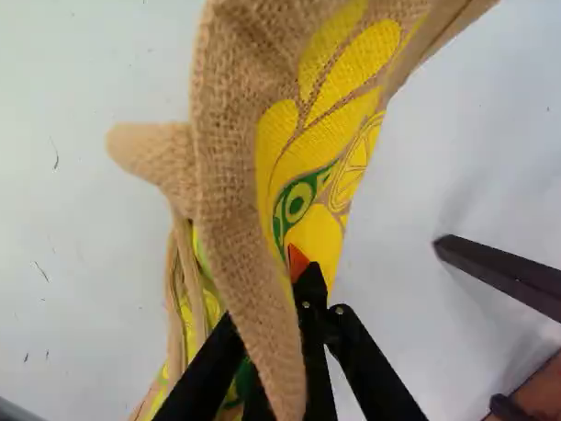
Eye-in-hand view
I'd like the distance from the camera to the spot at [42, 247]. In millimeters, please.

302mm from the camera.

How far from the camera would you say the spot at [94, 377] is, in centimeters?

I'd estimate 34.1cm.

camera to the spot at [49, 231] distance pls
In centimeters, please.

I'd estimate 29.9cm.

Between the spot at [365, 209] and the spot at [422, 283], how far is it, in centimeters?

It's about 17.4cm.

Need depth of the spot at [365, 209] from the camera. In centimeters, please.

Somewhere near 32.8cm.

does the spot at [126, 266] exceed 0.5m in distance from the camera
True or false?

False.

